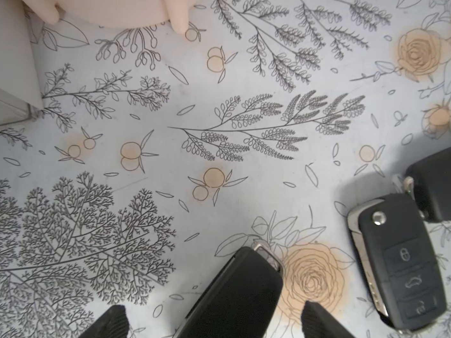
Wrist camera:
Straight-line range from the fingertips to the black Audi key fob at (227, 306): 0.3 in.
